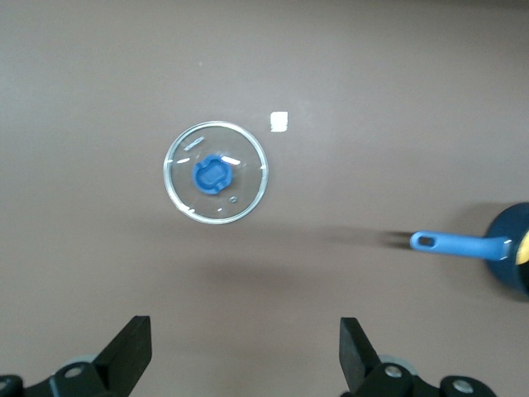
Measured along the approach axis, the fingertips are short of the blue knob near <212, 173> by 340 mm.
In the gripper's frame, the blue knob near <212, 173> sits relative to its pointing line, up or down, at 77 mm up.
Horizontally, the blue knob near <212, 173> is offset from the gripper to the left.
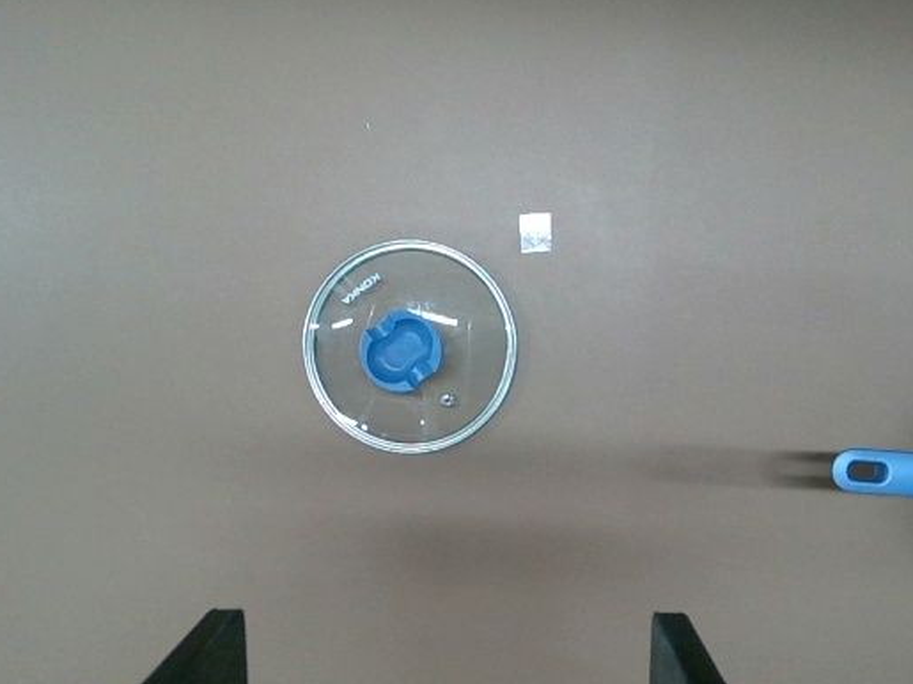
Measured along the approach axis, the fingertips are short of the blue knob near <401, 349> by 352 mm.
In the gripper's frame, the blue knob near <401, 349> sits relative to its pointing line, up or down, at 43 mm up.
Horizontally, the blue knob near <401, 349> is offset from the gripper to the left.
